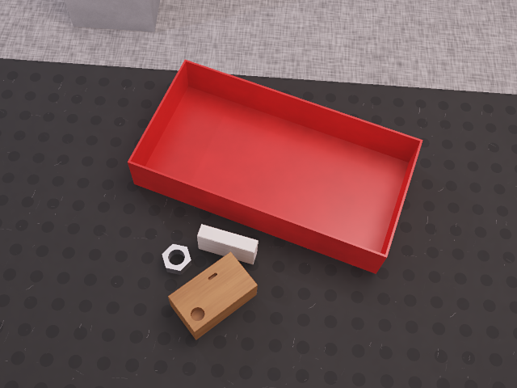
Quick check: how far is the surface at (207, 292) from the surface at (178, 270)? Around 5.6 cm.
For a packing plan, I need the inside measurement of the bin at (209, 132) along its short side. Around 17.0 cm.
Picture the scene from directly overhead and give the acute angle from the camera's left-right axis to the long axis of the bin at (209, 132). Around 21 degrees.
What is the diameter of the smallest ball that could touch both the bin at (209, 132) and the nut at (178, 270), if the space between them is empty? Around 6.2 cm.
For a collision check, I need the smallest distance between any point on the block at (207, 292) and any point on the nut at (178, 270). Around 2.4 cm.
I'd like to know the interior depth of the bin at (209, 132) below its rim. Around 5.7 cm.
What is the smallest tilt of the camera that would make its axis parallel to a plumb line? Around 26 degrees.
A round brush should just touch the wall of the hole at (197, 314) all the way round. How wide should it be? Around 1.6 cm.
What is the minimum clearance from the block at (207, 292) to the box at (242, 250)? Around 0.6 cm.
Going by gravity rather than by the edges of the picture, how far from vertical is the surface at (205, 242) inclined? Around 1 degree.
